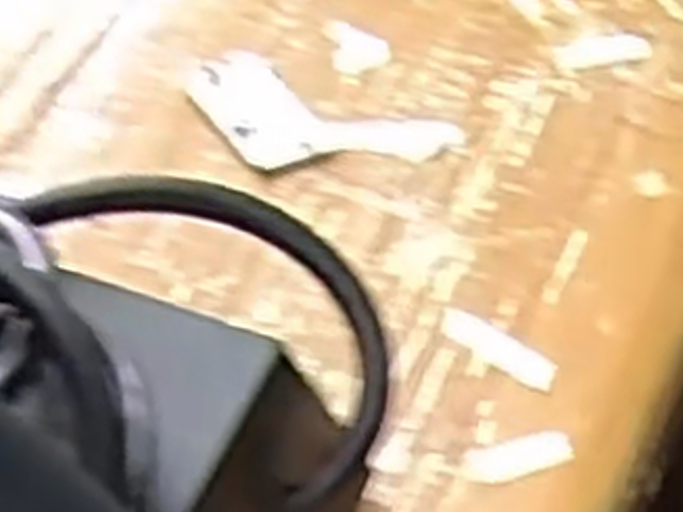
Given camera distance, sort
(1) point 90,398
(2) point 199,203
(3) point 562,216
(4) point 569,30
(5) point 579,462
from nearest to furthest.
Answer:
(1) point 90,398
(2) point 199,203
(5) point 579,462
(3) point 562,216
(4) point 569,30

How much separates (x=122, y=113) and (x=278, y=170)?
39mm

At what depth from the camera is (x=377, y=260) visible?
1.019ft

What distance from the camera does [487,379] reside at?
29.1 centimetres

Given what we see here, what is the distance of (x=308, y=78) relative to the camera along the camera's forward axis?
1.130ft

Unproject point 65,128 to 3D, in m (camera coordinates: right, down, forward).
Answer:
(-0.059, -0.027, 0.341)

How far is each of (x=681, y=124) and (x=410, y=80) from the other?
0.059 m

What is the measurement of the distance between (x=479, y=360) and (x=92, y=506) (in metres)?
0.123

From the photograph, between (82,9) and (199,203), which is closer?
(199,203)

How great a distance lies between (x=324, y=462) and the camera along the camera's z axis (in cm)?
24.9

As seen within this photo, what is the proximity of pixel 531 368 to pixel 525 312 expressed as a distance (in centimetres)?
1.3

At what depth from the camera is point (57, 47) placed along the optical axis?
357 mm

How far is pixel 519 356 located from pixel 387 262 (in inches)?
1.33

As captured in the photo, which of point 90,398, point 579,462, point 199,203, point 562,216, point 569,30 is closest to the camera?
point 90,398

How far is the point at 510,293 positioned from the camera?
304 mm

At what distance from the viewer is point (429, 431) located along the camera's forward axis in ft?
0.931

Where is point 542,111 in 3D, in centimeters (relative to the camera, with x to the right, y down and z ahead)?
(4.2, -3.0, 33.3)

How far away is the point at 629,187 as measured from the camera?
319 millimetres

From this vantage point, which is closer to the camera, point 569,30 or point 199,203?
point 199,203

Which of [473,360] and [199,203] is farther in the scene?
[473,360]

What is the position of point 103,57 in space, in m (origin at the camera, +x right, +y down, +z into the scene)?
(-0.053, -0.044, 0.353)

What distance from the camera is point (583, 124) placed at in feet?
1.081
